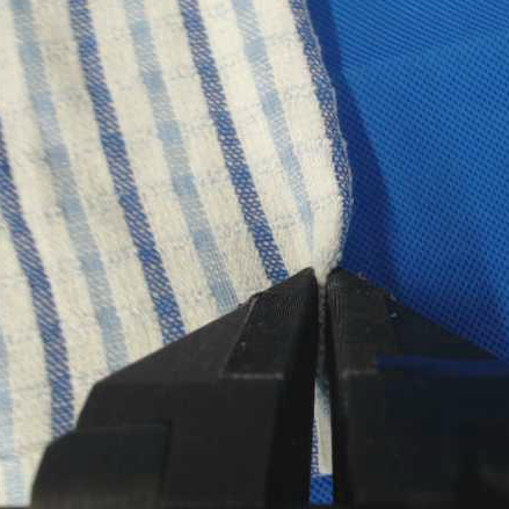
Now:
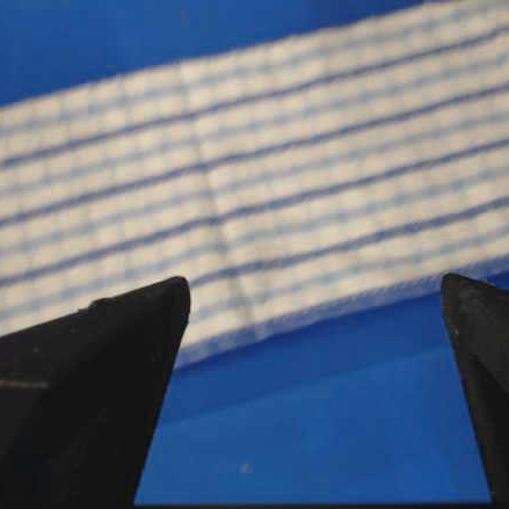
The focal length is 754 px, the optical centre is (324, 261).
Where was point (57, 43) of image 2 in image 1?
out of view
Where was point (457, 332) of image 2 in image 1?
on the gripper
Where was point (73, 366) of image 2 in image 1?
on the gripper
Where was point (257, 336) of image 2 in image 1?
out of view
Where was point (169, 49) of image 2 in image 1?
out of view
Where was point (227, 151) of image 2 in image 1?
out of view
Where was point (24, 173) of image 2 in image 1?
out of view
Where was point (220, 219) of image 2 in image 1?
out of view
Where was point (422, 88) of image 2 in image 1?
out of view
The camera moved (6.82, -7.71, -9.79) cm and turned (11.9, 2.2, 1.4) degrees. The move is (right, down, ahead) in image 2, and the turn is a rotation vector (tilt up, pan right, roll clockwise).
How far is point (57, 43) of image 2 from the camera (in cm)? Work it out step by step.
Match in image 1: out of view, so can't triangulate
Depth by eye ≈ 36.4 cm
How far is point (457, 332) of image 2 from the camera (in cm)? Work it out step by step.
Match in image 1: it moves with the camera, so can't triangulate
Depth by eye ≈ 14.3 cm
